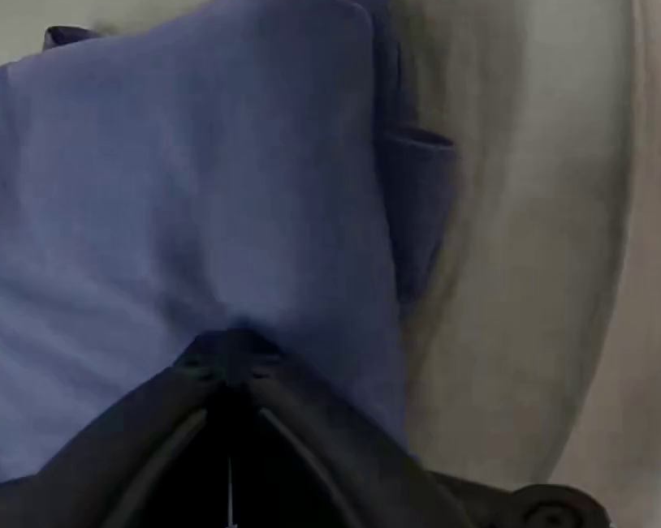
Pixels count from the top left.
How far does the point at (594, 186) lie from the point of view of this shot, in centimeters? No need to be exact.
~9 cm
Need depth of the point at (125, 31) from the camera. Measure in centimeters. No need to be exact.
~16 cm
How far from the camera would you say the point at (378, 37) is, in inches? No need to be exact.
~4 in
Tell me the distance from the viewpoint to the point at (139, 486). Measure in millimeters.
~62 mm
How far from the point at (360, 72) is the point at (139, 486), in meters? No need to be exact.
~0.10 m
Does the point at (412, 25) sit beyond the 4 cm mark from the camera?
yes
